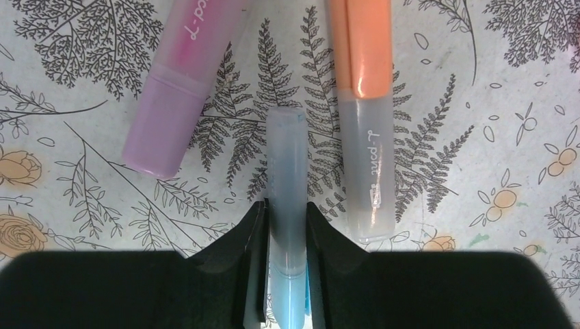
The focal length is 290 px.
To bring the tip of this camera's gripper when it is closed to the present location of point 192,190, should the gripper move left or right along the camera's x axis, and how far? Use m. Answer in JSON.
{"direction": "left", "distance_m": 0.047}

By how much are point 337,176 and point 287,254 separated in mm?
45

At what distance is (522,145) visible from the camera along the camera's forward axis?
0.15 meters

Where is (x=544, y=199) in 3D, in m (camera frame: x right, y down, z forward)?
(0.141, 0.017, 0.161)

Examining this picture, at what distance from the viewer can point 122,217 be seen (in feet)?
0.49

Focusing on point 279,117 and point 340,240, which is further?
point 279,117

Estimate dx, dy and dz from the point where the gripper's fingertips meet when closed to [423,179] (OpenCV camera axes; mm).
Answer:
(71, -12, 3)

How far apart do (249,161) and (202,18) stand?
0.06 m

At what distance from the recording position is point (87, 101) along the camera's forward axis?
0.421 ft

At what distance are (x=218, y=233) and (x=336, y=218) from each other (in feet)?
0.21

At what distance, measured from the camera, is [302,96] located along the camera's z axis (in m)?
0.13

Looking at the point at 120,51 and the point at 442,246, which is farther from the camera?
the point at 442,246

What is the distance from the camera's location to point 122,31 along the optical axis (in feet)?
0.39

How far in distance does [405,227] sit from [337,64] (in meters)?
0.10

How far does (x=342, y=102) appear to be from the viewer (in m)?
0.13

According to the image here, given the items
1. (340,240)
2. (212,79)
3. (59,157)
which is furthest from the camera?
(59,157)

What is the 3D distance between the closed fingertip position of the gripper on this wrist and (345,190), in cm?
3.1

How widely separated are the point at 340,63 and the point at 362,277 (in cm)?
10.0

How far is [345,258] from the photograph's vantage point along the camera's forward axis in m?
0.08

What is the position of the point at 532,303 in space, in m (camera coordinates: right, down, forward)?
(0.025, 0.014, 0.030)

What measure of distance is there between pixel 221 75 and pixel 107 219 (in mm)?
94

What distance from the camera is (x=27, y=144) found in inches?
5.23

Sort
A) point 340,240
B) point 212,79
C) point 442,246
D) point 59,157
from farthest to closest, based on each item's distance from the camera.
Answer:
point 442,246, point 59,157, point 212,79, point 340,240

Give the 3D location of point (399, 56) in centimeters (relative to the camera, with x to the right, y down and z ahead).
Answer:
(4.8, -4.9, 13.0)

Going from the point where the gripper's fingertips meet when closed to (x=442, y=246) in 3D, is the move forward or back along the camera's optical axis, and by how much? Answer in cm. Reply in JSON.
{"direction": "forward", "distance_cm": 1.9}

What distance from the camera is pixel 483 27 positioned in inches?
5.04

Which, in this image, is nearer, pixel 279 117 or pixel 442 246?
pixel 279 117
